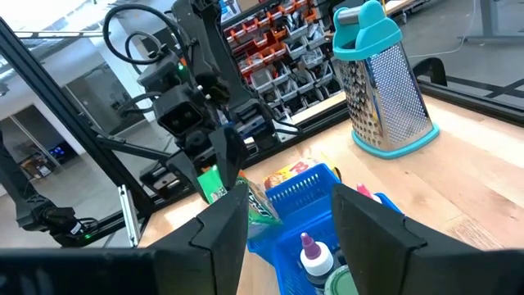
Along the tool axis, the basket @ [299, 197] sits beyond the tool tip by 28.2 cm.
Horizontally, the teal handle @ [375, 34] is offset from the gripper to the right.
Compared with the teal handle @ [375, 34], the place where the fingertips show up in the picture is lower.
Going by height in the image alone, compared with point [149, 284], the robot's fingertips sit higher.
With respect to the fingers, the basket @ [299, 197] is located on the right.
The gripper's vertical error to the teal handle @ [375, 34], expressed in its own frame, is 7.8 cm up.
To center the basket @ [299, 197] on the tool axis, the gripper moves 4.8 cm right and 17.1 cm down.
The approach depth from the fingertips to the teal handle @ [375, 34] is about 31.8 cm.
